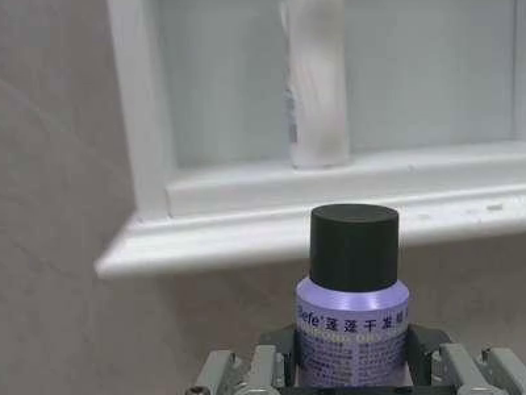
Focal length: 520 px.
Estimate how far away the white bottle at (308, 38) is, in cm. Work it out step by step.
True size ≈ 3.3 cm
Edge pixels: (286, 39), (343, 37)
Size in pixels = √((343 − 286)² + (39 − 37)²) = 57 px
Depth = focal length × true size ÷ size in pixels = 520 × 3.3 ÷ 57 = 30.1 cm
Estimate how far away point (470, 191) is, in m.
0.313
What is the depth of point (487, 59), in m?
0.399
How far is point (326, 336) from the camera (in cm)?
18.1
